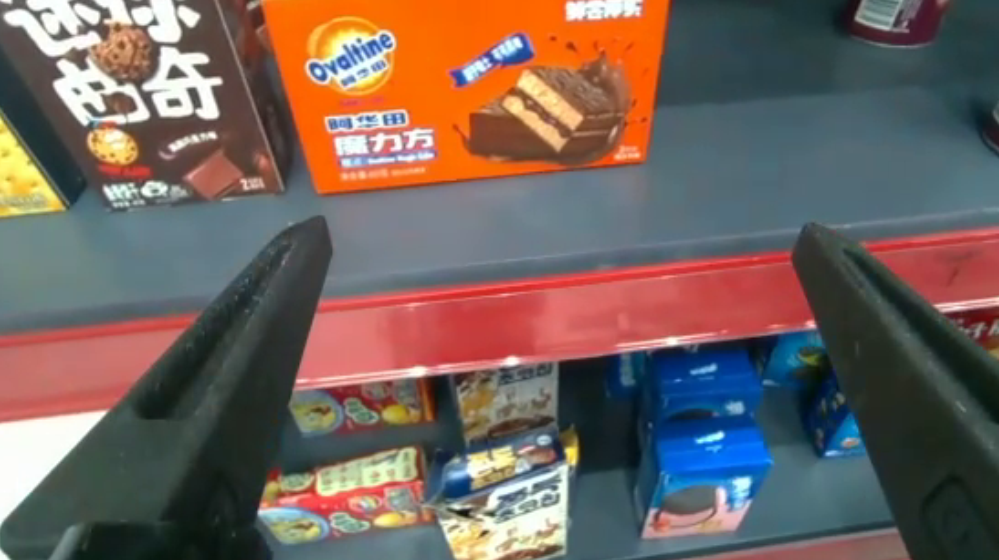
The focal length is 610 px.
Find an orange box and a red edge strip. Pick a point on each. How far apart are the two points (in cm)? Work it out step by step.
Orange box: pixel (472, 62), depth ≈ 27.4 cm
Red edge strip: pixel (431, 331), depth ≈ 27.4 cm
Difference in the image plane ≈ 12.3 cm
Depth difference = 27.4 − 27.4 = 0.0 cm
Total distance = √(difference in the image plane² + depth difference²) = √(12.3² + 0.0²) = 12.3 cm
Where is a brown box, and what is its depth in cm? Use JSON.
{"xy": [115, 13], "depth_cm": 24.0}
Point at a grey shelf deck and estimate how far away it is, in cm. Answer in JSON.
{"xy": [817, 130], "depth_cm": 35.6}
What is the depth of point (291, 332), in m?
0.106
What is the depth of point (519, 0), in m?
0.259
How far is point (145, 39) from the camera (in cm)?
24.8
